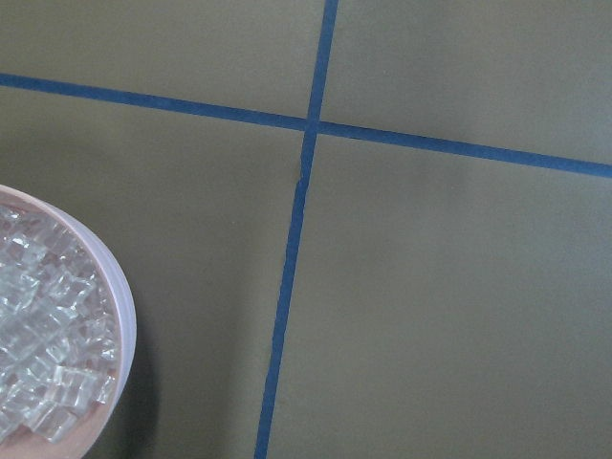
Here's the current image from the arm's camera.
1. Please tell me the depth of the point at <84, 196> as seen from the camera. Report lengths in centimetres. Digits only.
36.0
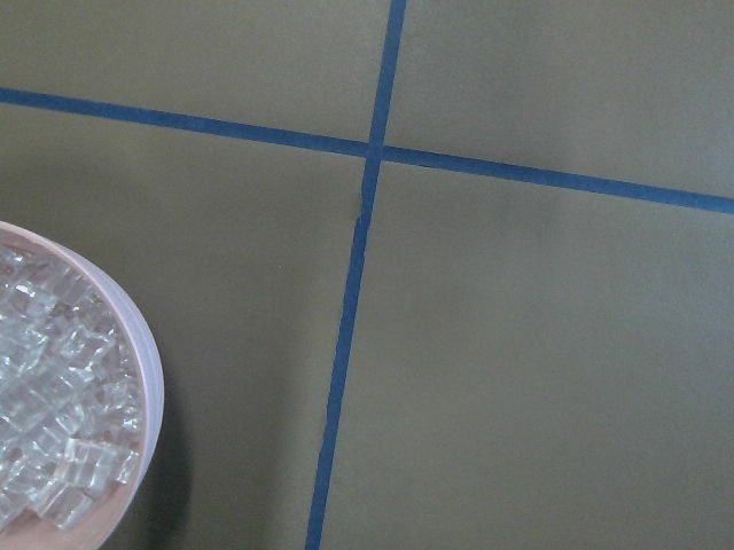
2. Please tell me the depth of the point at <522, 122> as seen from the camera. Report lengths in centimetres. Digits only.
35.7
